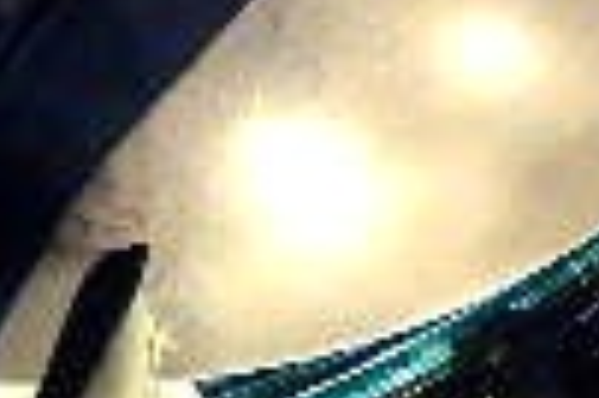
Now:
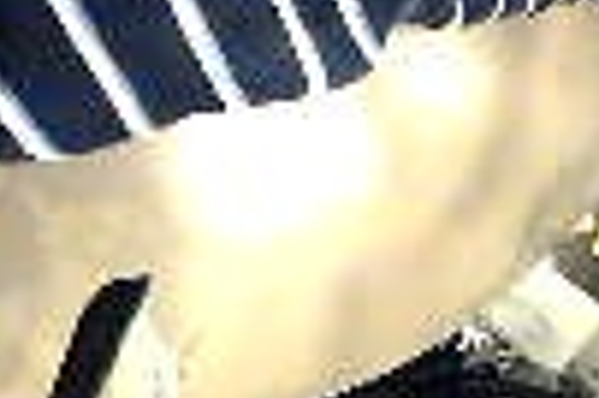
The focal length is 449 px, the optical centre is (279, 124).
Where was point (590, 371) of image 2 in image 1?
out of view
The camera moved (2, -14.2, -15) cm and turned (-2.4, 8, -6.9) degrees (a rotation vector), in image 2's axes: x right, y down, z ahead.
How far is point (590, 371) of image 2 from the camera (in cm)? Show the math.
In image 1: out of view, so can't triangulate
Depth by eye ≈ 33.3 cm
